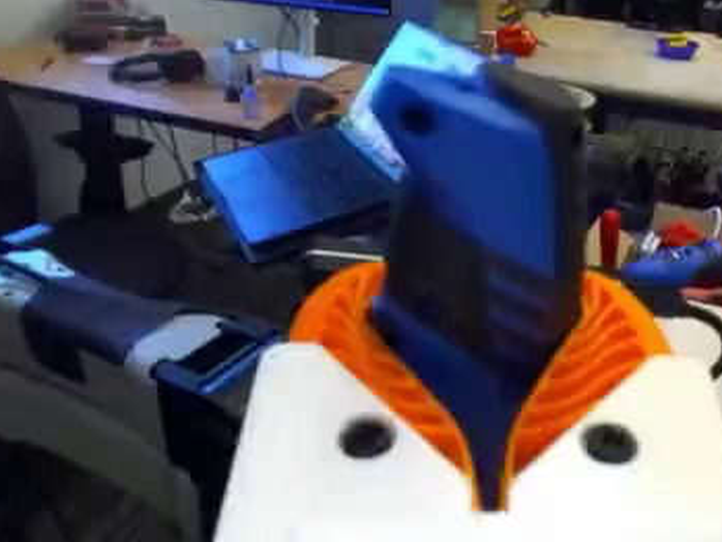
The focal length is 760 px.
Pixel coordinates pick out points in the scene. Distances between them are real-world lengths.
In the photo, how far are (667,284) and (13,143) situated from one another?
1.64 m

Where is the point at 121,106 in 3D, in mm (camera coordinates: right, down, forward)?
(-539, -376, 1789)

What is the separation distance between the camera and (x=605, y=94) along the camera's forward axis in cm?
199.5

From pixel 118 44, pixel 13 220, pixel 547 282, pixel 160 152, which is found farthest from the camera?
pixel 160 152

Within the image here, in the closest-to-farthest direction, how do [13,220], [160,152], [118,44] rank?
[13,220], [118,44], [160,152]

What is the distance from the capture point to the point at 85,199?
2.10m

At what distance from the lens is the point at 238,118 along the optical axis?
1677 mm

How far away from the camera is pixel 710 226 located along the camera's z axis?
1.10 metres

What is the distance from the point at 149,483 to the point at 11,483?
5.014 feet

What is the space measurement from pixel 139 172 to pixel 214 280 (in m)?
0.65

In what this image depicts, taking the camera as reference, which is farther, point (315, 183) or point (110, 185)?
point (110, 185)

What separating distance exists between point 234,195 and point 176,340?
70.0cm

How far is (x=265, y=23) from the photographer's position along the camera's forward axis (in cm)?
309.0

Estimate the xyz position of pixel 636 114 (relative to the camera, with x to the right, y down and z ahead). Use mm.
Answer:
(755, -430, 1987)

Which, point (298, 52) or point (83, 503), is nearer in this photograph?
point (83, 503)

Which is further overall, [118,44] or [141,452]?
[118,44]

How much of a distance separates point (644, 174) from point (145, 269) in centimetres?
178.7

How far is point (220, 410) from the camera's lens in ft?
1.27

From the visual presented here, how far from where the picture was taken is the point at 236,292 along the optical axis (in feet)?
8.09

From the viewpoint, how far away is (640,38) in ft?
8.13

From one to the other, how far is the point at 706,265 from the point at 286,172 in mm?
625

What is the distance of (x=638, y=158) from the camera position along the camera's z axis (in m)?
2.74

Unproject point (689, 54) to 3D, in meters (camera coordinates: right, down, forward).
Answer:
(1.042, -0.688, 2.261)
